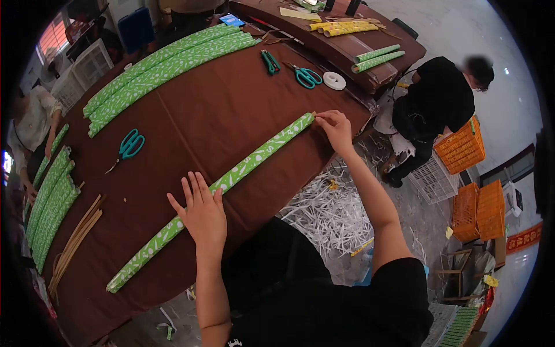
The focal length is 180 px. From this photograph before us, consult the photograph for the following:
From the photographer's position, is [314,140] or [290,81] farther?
[290,81]

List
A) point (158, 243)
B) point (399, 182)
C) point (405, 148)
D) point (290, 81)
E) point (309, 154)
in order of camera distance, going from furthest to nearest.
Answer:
point (399, 182) > point (405, 148) > point (290, 81) > point (309, 154) > point (158, 243)

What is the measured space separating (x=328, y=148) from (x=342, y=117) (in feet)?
0.303

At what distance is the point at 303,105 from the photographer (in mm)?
492

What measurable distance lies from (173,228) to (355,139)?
147.3 centimetres

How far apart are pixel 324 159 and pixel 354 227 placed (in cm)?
89.1

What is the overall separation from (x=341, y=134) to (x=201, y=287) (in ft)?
1.481

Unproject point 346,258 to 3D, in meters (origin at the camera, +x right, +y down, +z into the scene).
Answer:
(0.484, 0.591, 1.084)

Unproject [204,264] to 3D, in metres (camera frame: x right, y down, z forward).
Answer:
(-0.138, 0.170, 0.283)

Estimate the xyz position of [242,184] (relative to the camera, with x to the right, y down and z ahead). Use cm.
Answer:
(-7.3, 2.1, 36.8)

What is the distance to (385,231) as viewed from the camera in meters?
0.319

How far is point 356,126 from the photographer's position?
0.512m

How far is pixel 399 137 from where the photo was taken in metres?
0.972

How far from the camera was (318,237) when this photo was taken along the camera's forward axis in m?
1.096

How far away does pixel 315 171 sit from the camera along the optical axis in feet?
1.403

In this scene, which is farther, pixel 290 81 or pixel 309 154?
pixel 290 81

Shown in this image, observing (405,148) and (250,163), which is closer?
(250,163)

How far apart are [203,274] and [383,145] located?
66.99 inches

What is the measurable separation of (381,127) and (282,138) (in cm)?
97.4

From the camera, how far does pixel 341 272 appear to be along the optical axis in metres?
1.057

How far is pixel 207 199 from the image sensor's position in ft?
1.029

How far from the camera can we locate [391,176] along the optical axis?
1.328 meters

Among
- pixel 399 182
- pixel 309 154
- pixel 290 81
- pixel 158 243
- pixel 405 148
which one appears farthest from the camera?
pixel 399 182
